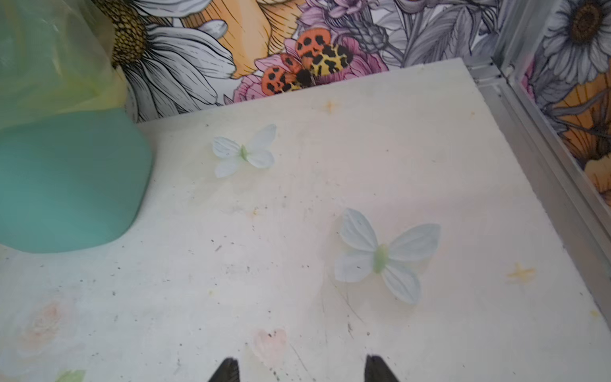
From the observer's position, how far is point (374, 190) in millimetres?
321

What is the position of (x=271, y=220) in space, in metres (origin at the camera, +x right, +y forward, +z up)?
(-0.042, 0.323, -0.035)

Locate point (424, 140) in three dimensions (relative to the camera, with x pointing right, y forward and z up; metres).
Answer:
(0.151, 0.349, 0.057)

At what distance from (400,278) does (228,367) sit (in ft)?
0.702

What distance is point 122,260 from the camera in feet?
1.086

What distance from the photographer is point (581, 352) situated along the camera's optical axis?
20.2 centimetres

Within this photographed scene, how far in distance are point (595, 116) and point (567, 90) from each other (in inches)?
2.09

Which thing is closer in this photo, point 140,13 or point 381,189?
point 381,189

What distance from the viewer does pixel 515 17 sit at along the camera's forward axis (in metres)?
0.401

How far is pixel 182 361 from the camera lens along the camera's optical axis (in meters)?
0.248

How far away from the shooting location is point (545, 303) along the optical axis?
0.737 ft

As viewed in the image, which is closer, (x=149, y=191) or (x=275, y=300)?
(x=275, y=300)

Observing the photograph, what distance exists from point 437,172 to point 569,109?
0.652 ft

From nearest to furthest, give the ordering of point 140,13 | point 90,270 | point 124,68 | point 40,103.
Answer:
point 40,103, point 90,270, point 140,13, point 124,68

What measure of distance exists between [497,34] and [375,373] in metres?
0.514

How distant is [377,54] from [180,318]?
1.456 feet

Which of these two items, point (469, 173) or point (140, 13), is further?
point (140, 13)

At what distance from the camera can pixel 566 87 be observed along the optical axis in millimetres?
360

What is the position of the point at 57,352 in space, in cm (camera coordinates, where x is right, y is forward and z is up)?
(-27.7, 27.6, -16.9)

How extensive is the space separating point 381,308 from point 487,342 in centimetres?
8.7

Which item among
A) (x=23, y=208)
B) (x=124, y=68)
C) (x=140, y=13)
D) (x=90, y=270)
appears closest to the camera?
(x=23, y=208)

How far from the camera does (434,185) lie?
0.310 metres

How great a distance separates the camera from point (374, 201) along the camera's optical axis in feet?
1.023
